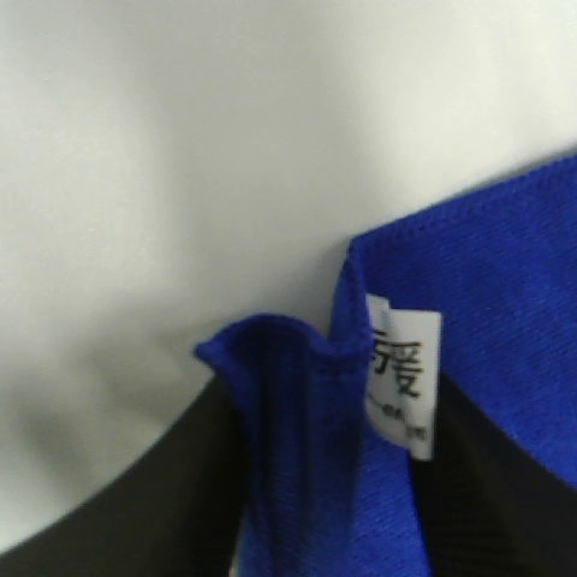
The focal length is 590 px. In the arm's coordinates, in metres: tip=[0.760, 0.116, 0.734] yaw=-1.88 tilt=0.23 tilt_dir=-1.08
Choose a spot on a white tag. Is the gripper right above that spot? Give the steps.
White tag: pixel (404, 378)
Spot straight below the gripper: (324, 418)
Offset right in the picture ≈ 0.009 m
Offset up in the picture ≈ 0.017 m
Picture right, in the arm's axes = (cos(yaw), sin(yaw)) = (cos(-1.88), sin(-1.88)) = (-0.304, -0.953)
Picture up, in the arm's axes = (-sin(yaw), cos(yaw)) = (0.953, -0.304)
Move = offset right × picture right + offset up × picture up = 0.009 × (-0.304, -0.953) + 0.017 × (0.953, -0.304) = (0.013, -0.014) m
Target = tip + move = (0.760, 0.116) + (0.013, -0.014) = (0.773, 0.102) m
Length of the move = √(0.013² + (-0.014)²) = 0.019 m
Lined up (within 0.02 m)? 0.019 < 0.02, so yes
